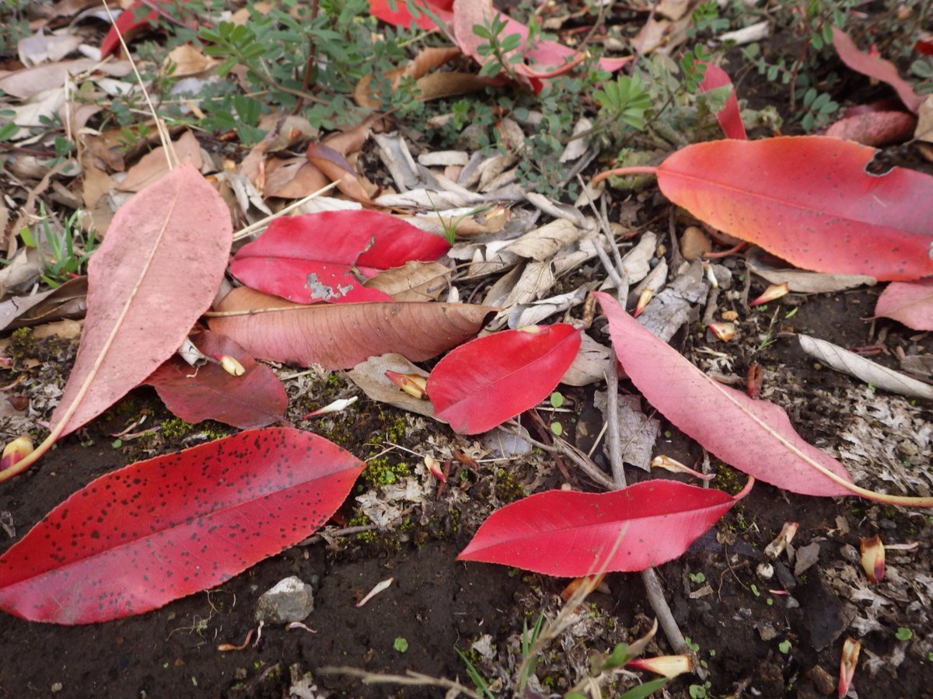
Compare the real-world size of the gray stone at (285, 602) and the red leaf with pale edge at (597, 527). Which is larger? red leaf with pale edge
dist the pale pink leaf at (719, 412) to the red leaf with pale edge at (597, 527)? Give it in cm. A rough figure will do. 6
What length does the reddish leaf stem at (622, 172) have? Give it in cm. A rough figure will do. 3
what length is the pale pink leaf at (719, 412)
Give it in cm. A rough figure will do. 11
